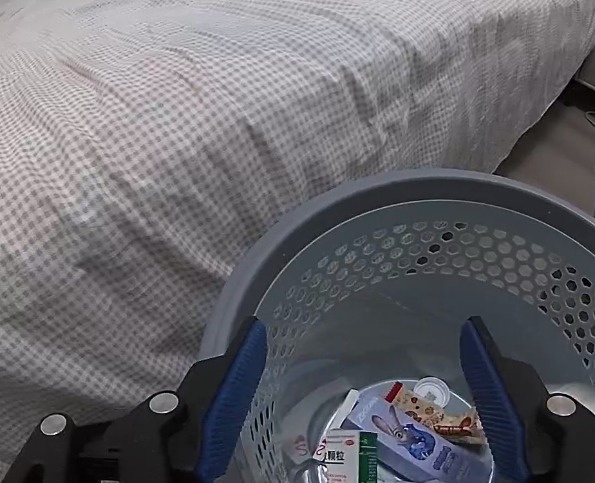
[request] Say whether the grey bin located at [445, 209] is located less than 0.1 m from the camera that shot this. (Y/N)
[reply] N.
[request] Using depth, how far is the grey bin located at [445, 209] from the spot at pixel [247, 155]? Roughly is fine.
[reply] 0.14 m.
[request] How far from the camera would you say the spot at pixel [508, 166] is? Roughly is fine.
[reply] 0.92 m.
